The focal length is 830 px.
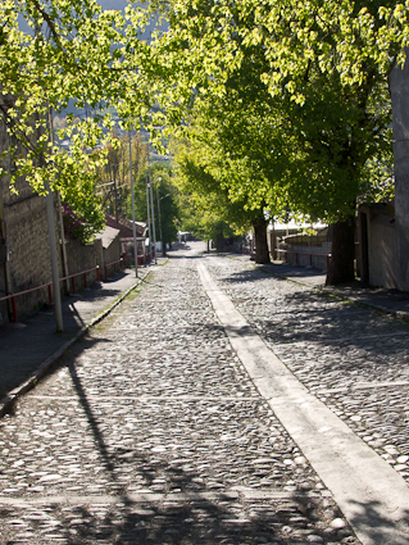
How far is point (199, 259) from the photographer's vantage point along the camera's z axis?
77.6 meters

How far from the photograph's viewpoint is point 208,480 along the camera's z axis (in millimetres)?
6624

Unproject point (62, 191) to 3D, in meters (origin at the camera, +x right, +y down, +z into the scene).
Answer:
(-2.25, -1.28, 13.11)

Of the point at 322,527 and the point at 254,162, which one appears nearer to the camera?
the point at 322,527

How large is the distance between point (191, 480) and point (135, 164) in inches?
2829

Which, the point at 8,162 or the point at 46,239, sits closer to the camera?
the point at 8,162

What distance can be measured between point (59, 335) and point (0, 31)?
10100 mm

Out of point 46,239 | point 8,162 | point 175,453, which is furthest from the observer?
point 46,239

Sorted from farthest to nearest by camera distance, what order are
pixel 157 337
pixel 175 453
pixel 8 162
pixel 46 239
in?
pixel 46 239, pixel 8 162, pixel 157 337, pixel 175 453

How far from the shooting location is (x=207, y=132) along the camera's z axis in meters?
27.9

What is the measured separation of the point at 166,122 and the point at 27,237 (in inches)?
521

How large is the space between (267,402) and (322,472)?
126 inches

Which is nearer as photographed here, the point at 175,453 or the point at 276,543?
the point at 276,543

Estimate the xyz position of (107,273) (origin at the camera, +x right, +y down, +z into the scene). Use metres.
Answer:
(-5.36, 0.06, 45.81)

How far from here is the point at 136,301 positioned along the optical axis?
2867 cm

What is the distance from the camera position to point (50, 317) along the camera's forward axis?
2251cm

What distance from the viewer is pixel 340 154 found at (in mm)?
25871

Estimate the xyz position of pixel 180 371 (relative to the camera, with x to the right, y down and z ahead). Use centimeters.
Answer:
(-37, 148, 1260)

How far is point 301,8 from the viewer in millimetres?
11742

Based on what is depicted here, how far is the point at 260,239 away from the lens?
53.4m

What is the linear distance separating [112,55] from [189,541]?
325 inches

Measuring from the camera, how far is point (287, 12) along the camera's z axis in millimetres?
12251

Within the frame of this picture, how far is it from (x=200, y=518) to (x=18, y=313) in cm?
1702
